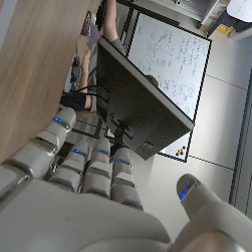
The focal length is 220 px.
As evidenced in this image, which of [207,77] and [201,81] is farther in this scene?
[207,77]

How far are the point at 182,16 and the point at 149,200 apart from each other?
185.3 centimetres

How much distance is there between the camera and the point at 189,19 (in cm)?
249.7

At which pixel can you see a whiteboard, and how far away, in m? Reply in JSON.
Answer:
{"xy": [169, 60], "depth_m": 2.194}

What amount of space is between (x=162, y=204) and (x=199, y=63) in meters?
1.371

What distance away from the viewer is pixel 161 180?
2.260 meters

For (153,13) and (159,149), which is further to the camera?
(153,13)

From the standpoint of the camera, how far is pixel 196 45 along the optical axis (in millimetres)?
2257

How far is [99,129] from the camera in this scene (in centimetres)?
202.7

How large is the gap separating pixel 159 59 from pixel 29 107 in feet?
6.586

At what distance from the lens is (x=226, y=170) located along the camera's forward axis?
92.03 inches

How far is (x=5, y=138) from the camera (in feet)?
0.870

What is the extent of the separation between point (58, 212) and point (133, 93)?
678 millimetres

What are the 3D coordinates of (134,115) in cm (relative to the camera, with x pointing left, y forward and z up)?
(-3.3, 82.3, 3.6)

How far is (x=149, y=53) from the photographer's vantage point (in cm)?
217.9

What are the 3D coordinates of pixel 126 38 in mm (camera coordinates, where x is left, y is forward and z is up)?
(-10, 2263, 794)

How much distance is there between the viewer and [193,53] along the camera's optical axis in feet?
7.340

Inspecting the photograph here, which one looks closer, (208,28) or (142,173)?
(142,173)
